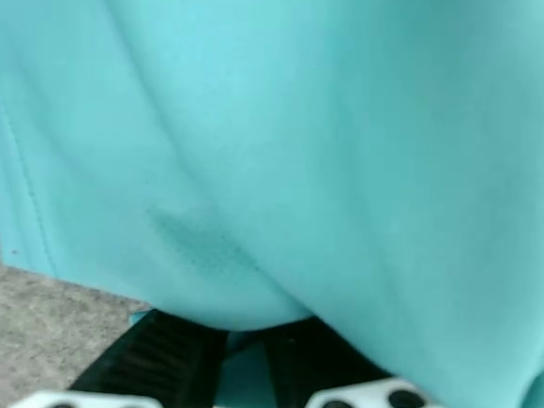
In this photo, does the point at x=208, y=330 lie less than 44mm from the point the shot was taken from? Write 1 for yes and 0 for no.
0
How far is the point at x=122, y=304 from me, looking through this camera? No need to be exact.
Approximately 124mm
Along the viewing direction, how far away is the point at x=1, y=280? No need to be exact.
Approximately 120mm
Which is closer to where the photo was taken from, the point at x=339, y=402 or the point at x=0, y=127?
The point at x=339, y=402
If I'm looking through this camera, how far away is the point at x=321, y=372? No need to be exact.
Approximately 83mm
The point at x=416, y=385 is how far from the camera? No need to be exact.
Approximately 78mm
